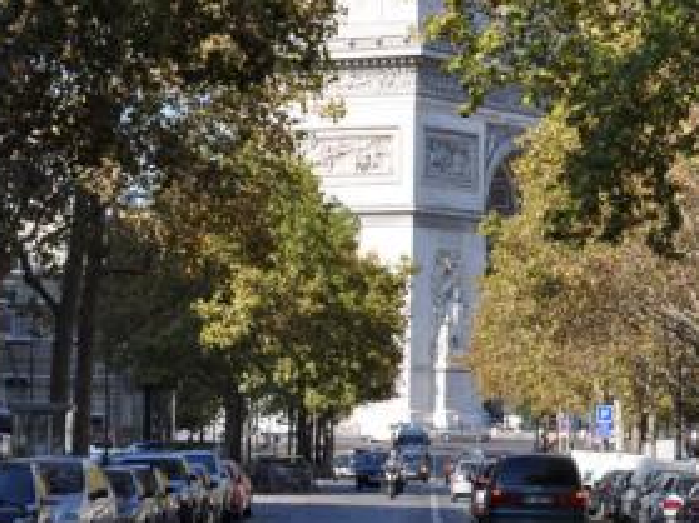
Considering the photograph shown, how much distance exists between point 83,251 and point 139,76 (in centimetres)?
2936

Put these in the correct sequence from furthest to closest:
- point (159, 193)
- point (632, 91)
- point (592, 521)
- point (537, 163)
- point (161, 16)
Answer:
1. point (592, 521)
2. point (537, 163)
3. point (159, 193)
4. point (632, 91)
5. point (161, 16)

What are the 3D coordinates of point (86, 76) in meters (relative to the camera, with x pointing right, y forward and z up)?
(-2.75, 27.13, 1.94)

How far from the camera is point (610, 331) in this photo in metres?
76.3

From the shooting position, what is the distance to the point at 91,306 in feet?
199

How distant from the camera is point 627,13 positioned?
35209mm

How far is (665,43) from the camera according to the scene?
105 ft

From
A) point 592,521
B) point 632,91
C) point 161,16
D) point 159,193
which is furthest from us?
point 592,521

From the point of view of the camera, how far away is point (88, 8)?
2516cm

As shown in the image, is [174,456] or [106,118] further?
[174,456]

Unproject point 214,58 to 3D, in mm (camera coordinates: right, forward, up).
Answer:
(-1369, 26183, 2057)

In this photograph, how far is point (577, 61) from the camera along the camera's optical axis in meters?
34.0

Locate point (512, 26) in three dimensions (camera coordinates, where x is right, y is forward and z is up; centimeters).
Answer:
(221, 3479, 319)

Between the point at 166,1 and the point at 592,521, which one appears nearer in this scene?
the point at 166,1

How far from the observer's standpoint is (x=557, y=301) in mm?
70355

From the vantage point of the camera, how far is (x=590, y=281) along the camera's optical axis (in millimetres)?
66957

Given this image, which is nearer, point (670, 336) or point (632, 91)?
point (632, 91)

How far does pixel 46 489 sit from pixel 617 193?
8958 millimetres

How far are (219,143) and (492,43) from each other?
13867mm

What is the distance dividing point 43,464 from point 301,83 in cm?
1418

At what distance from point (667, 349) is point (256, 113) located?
3198 centimetres

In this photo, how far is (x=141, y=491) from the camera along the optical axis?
43.9m

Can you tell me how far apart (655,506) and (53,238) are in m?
14.6
